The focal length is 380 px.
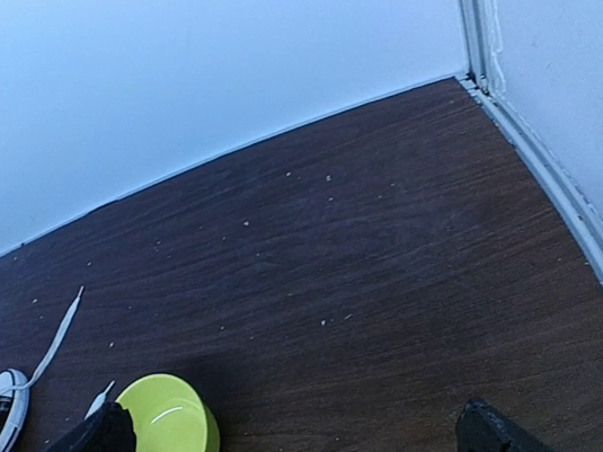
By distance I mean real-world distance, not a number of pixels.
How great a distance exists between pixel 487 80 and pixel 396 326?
0.373 m

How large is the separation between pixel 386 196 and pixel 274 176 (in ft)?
0.519

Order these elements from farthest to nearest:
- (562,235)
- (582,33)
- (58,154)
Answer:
(58,154) → (562,235) → (582,33)

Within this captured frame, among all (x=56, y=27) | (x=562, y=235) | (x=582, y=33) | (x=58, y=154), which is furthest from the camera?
(x=58, y=154)

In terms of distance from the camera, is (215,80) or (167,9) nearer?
(167,9)

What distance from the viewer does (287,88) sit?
52.1cm

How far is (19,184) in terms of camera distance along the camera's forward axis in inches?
23.43

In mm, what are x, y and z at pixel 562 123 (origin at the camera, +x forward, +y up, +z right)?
(336, 109, 282)

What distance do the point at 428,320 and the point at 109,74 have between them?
1.682 ft

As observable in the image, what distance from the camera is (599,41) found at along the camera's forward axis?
0.223 metres

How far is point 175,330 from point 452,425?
29.2 centimetres

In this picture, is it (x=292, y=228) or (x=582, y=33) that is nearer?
(x=582, y=33)

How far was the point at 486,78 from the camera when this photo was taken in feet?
1.532

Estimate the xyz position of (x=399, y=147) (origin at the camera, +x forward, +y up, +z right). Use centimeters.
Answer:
(44.8, 9.5, 11.9)

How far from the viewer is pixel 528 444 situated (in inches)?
2.49

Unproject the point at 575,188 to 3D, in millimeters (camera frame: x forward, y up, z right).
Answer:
(337, 39, 295)

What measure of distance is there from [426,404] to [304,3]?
0.459 m

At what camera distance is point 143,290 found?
450mm

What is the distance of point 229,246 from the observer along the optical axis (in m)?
0.443

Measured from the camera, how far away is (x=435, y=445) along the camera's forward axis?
0.776 feet

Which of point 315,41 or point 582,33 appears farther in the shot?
point 315,41

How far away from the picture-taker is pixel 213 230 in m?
0.472

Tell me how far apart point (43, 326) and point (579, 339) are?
0.666 meters
